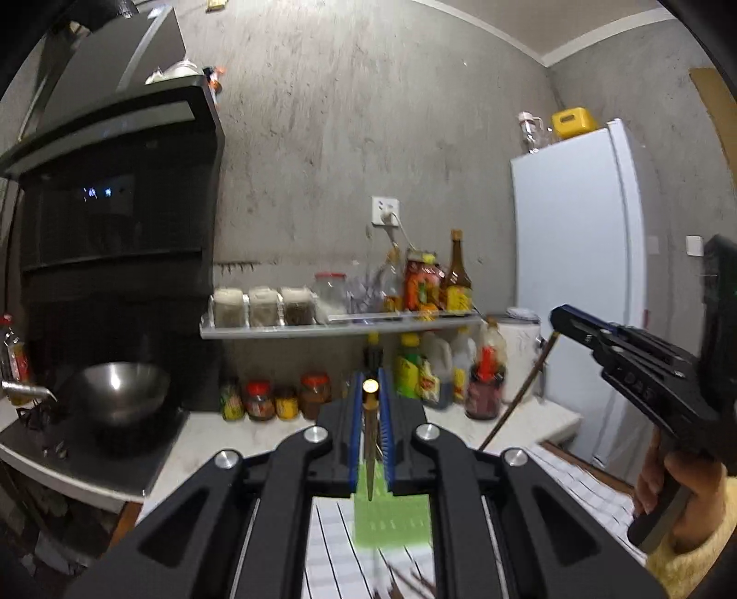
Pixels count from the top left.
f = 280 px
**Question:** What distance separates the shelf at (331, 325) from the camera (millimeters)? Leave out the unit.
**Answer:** 715

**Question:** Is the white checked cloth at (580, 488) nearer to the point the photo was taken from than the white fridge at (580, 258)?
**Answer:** Yep.

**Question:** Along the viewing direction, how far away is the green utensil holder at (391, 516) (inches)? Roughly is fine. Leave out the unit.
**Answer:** 13

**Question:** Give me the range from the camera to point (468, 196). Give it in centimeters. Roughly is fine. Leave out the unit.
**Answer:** 93

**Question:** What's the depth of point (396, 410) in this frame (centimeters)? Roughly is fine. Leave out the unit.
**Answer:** 9

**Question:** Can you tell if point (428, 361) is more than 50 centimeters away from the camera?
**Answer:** Yep.

